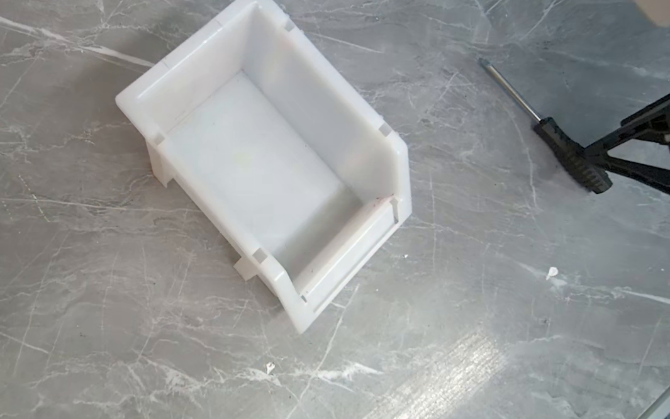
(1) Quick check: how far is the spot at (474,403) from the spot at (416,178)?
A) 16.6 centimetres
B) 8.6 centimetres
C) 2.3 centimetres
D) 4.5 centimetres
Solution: A
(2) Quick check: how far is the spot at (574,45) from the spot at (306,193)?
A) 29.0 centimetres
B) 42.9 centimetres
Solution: A
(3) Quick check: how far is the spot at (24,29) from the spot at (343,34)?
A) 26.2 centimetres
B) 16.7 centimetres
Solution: A
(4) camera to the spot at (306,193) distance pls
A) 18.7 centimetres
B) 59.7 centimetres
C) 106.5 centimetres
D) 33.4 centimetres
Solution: D
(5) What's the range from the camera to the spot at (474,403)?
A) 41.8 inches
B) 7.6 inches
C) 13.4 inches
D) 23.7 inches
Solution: C
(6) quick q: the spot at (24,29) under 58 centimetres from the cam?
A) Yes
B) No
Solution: A
